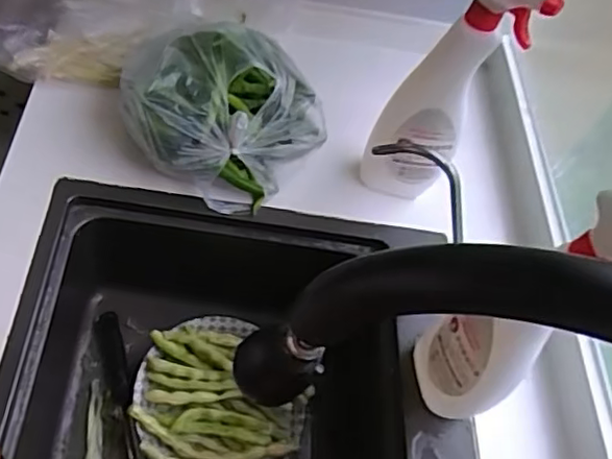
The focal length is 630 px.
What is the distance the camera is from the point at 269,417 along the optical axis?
0.77 meters

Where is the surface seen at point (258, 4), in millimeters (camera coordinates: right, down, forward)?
(-67, -306, 840)

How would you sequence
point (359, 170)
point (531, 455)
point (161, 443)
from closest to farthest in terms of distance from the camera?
1. point (161, 443)
2. point (359, 170)
3. point (531, 455)

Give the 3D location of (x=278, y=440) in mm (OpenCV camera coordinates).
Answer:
(-36, 242, 749)

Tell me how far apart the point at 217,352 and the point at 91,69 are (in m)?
0.39

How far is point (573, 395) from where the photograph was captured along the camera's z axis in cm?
89.9

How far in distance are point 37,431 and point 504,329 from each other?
542mm

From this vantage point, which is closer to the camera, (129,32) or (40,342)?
(40,342)

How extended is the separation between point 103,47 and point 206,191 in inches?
9.26

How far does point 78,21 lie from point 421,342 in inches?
21.37

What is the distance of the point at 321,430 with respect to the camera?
0.87 metres

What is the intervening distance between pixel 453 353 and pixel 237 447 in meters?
0.29

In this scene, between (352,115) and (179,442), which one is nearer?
(179,442)

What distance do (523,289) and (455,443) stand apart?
18.03 inches

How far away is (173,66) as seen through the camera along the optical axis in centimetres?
67.1

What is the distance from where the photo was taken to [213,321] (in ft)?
2.63

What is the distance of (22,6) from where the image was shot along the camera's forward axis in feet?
2.29

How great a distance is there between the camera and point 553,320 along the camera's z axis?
24.3cm

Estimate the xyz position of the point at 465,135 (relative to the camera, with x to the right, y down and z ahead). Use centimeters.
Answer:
(26.6, -16.4, 113.3)

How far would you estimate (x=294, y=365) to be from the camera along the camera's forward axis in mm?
344

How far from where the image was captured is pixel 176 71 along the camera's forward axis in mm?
665

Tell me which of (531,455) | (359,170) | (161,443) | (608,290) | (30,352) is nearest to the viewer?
(608,290)

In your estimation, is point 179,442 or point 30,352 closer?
point 30,352
